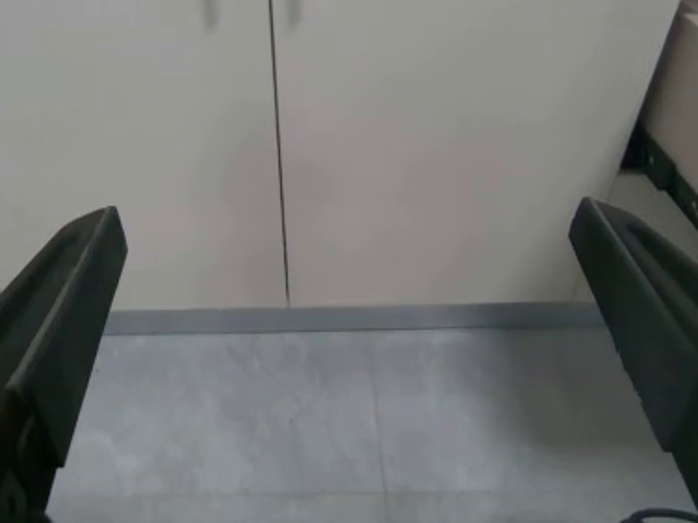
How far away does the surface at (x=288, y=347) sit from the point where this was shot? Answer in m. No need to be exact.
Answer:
1.02 m.
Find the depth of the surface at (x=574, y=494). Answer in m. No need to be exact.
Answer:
0.85 m.
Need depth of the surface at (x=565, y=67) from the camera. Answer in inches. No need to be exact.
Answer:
27 in.
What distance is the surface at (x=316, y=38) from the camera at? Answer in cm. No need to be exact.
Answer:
64 cm.
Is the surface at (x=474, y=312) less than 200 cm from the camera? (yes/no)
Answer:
Yes.
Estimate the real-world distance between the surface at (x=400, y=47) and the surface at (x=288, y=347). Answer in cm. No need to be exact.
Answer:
55 cm.
